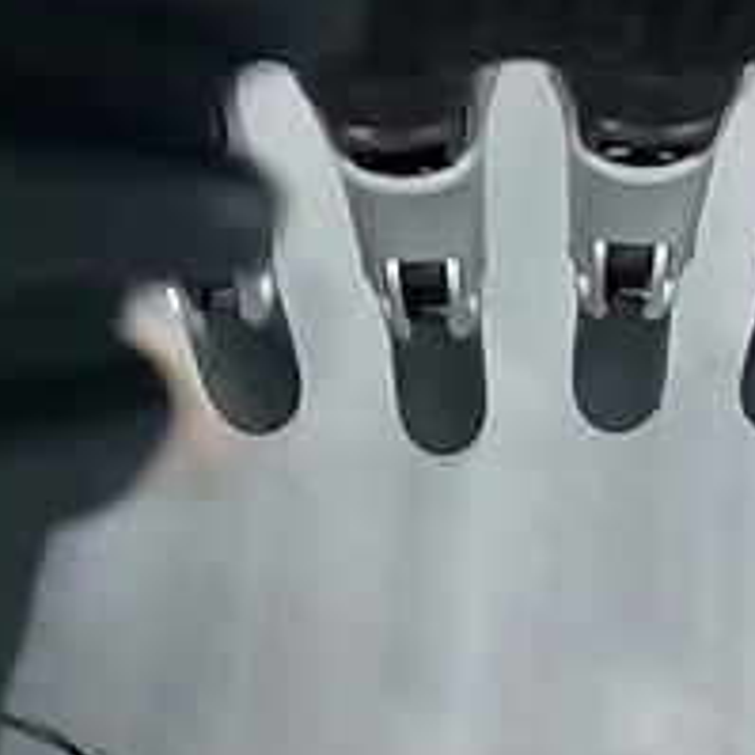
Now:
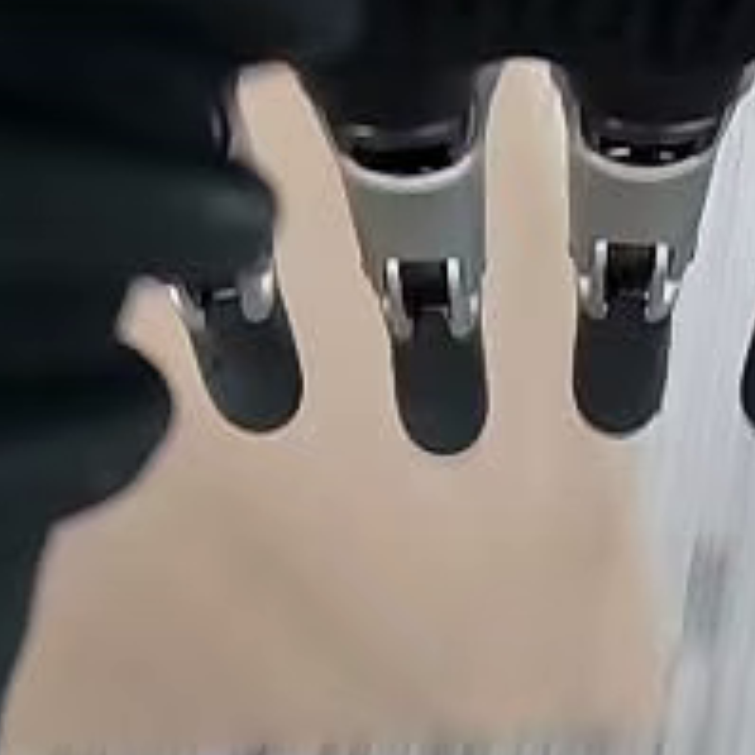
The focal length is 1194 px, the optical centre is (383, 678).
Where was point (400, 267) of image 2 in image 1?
on the gripper
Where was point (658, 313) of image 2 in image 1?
on the gripper
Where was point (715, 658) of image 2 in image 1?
hidden
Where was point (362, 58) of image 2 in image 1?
on the gripper
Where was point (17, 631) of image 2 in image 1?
on the gripper
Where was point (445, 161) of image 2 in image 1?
on the gripper
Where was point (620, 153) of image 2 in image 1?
on the gripper
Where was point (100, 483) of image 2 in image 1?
on the gripper
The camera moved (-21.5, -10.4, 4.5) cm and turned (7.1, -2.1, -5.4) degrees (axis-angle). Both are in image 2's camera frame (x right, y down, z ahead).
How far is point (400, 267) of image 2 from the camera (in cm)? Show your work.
In image 1: it moves with the camera, so can't triangulate
Depth ≈ 14.5 cm
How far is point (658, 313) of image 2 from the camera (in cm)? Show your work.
In image 1: it moves with the camera, so can't triangulate
Depth ≈ 16.2 cm
